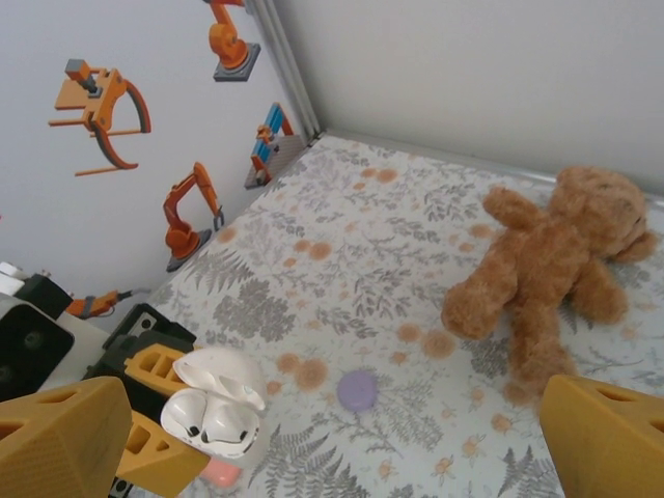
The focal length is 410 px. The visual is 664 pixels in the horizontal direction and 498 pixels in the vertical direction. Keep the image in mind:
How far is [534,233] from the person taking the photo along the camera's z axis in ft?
1.570

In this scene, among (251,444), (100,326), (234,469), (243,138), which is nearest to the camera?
(251,444)

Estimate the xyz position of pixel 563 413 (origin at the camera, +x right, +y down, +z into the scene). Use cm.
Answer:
(4.9, 3.5, 8.6)

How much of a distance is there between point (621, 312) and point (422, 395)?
0.243 metres

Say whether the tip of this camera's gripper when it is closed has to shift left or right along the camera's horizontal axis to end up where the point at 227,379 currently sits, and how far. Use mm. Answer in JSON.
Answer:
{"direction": "left", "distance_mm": 45}

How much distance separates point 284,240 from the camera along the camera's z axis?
74.5 cm

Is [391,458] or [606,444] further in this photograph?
[391,458]

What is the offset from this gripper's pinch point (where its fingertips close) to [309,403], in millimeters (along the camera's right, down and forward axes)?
(-31, 165, 431)

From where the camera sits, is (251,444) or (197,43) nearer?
(251,444)

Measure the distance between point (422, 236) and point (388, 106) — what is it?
322 millimetres

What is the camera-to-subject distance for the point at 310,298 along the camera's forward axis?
638 mm

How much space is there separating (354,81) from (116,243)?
56.3 cm

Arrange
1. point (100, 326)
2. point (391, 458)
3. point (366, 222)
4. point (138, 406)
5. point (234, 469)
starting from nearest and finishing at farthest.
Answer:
point (138, 406), point (391, 458), point (234, 469), point (366, 222), point (100, 326)

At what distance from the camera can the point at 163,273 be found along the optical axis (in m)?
0.841

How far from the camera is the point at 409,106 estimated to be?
79.1 centimetres

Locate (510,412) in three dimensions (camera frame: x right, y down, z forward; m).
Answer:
(0.196, 0.181, 0.446)

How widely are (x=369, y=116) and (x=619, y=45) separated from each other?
47.8 cm

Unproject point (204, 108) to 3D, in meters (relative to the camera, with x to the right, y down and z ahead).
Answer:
(-0.248, -0.271, 0.789)

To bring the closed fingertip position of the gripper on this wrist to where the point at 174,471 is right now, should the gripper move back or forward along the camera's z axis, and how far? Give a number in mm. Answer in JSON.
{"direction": "forward", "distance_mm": 87}

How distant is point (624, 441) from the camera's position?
0.227 feet

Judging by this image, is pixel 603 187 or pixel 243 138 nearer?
pixel 603 187

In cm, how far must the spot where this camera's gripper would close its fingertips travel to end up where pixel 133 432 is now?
14.1

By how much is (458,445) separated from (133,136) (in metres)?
0.688

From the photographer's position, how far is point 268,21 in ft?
2.640

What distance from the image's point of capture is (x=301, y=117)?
968 millimetres

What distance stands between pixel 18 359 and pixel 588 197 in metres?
0.552

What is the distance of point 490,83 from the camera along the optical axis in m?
0.644
